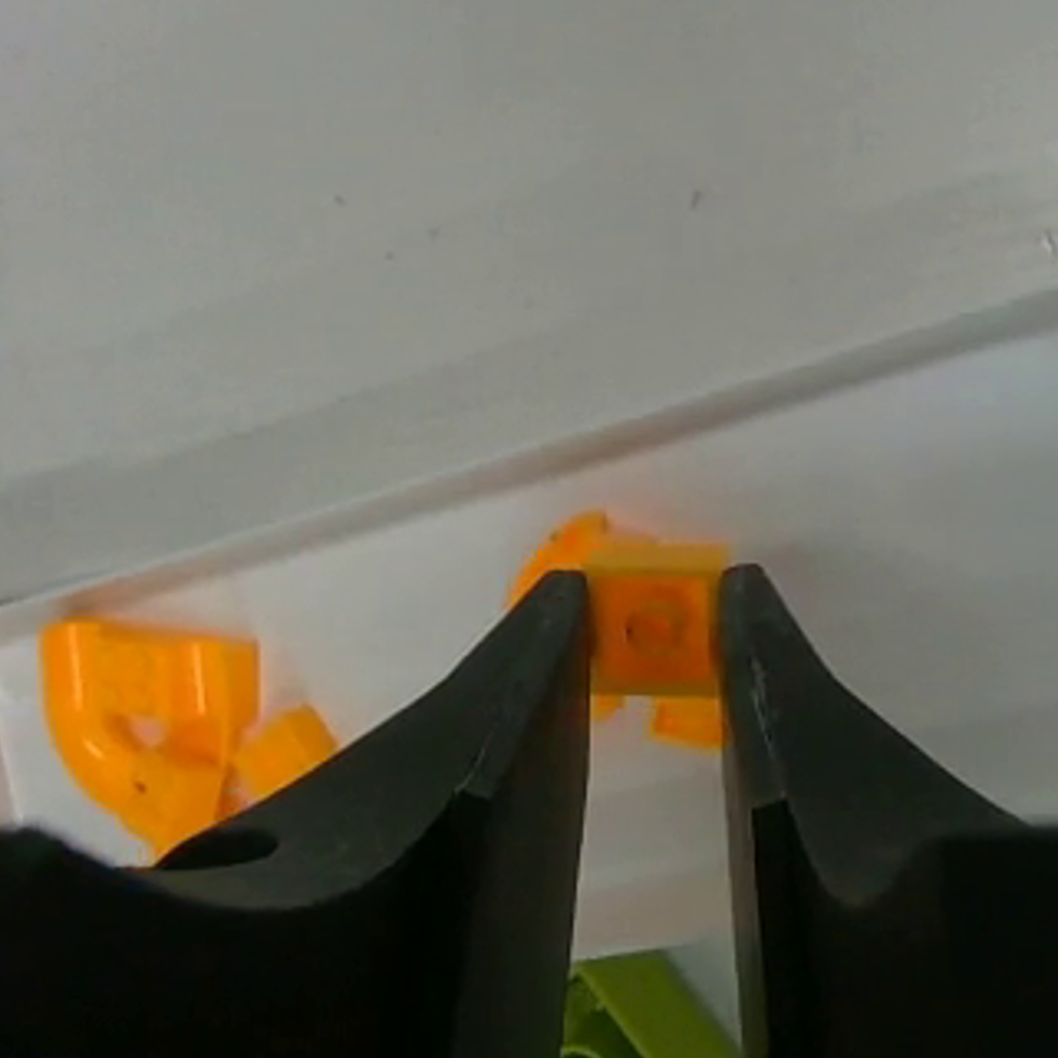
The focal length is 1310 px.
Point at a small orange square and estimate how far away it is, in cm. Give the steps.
Position in the image: (654, 591)
Edges: (650, 695), (656, 547)
Apparent size = sqrt((656 - 650)^2 + (695 - 547)^2) = 148 px
True size ≈ 1.7 cm
Depth = focal length * true size / apparent size = 1310 * 1.7 / 148 = 15.0 cm
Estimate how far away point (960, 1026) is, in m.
0.031
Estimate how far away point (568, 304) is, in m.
0.240
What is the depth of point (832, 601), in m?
0.221
